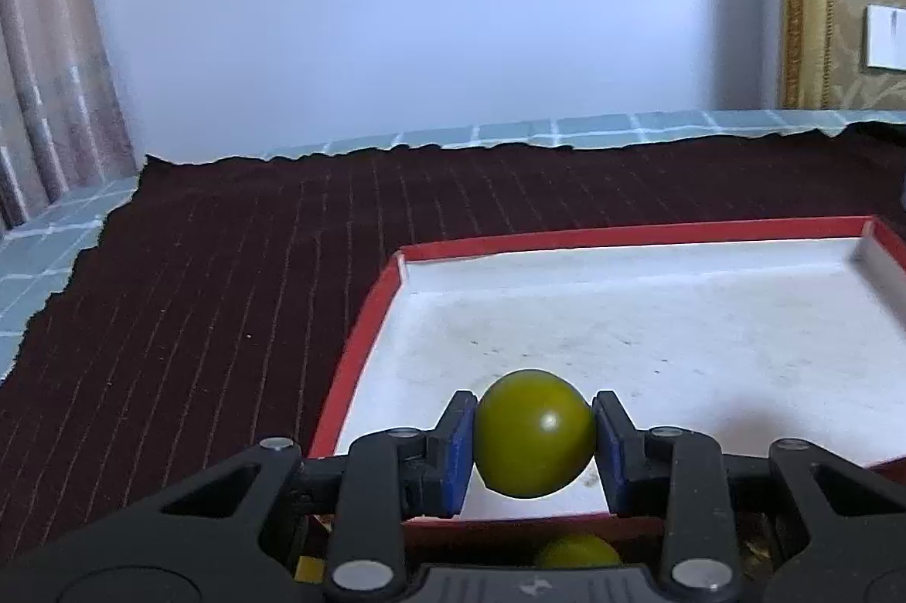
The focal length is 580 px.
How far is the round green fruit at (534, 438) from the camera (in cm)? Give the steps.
Actual size ≈ 3.1 cm
Edges: (534, 370), (534, 497)
Size in pixels = 497 - 370 = 127 px
Depth = focal length * actual size / size in pixels = 580 * 3.1 / 127 = 14.2 cm
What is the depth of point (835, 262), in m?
0.346
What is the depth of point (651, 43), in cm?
81.2
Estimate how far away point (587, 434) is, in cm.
13.3
